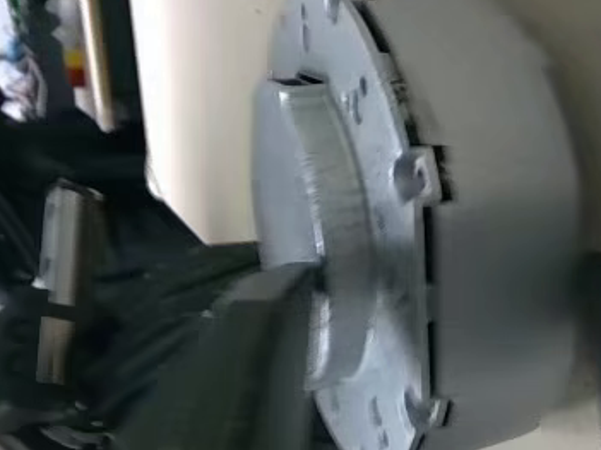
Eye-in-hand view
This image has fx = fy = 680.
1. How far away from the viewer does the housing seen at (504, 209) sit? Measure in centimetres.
9 cm
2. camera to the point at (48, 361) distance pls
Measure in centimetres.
18 cm
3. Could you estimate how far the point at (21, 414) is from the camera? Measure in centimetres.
18 cm
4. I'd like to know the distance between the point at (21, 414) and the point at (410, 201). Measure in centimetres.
14 cm
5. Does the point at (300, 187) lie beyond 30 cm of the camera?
no
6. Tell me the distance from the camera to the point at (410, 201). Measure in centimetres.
9 cm
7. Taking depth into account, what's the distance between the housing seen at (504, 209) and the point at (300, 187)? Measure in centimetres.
3 cm
